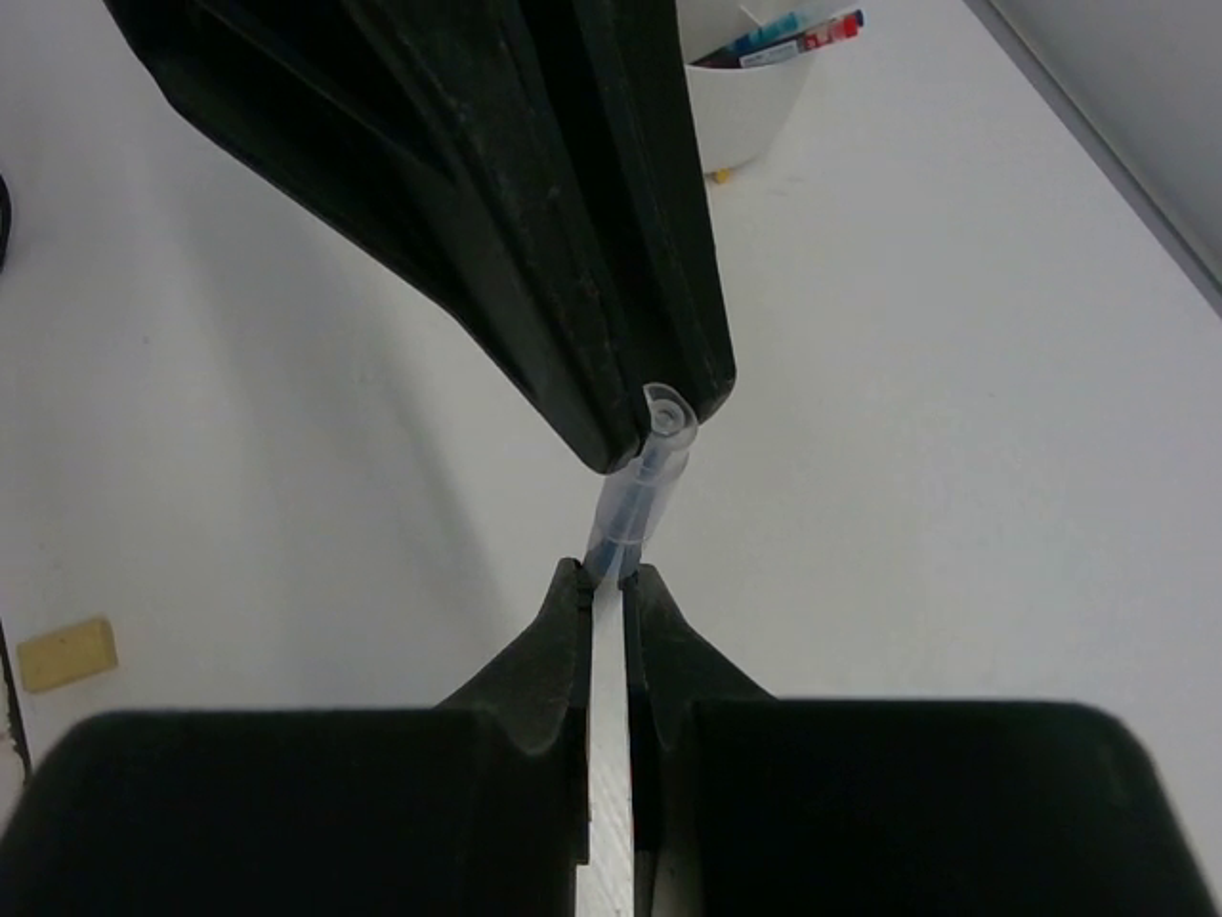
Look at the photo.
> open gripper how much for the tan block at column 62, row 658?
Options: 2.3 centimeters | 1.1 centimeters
2.3 centimeters
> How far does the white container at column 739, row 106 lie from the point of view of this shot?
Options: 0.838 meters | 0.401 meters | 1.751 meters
0.401 meters
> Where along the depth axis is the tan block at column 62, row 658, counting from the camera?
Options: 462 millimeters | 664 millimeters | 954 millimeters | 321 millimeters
321 millimeters
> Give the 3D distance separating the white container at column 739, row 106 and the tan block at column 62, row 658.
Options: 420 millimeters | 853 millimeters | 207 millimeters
420 millimeters
